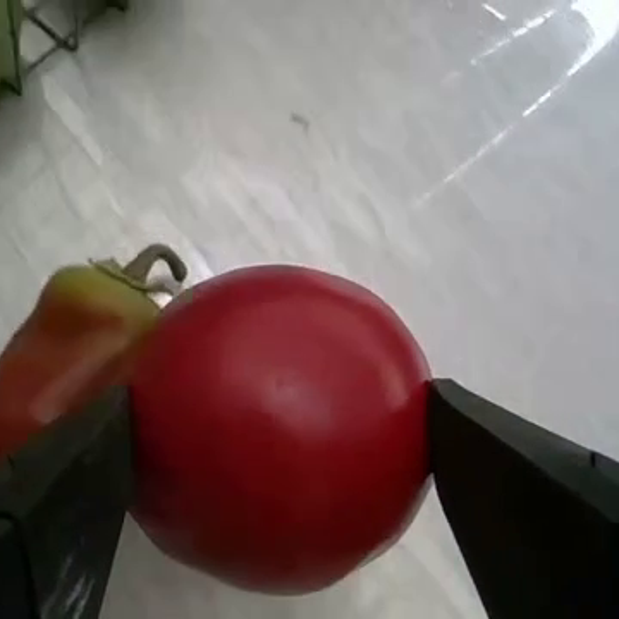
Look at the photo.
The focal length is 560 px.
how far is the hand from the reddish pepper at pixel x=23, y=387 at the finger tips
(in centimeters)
Distance from the fingertips to the reddish pepper at pixel x=23, y=387: 6.5 cm.
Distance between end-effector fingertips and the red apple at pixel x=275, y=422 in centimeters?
Distance from the claw tips to the red apple at pixel x=275, y=422 is estimated at 2.0 cm.
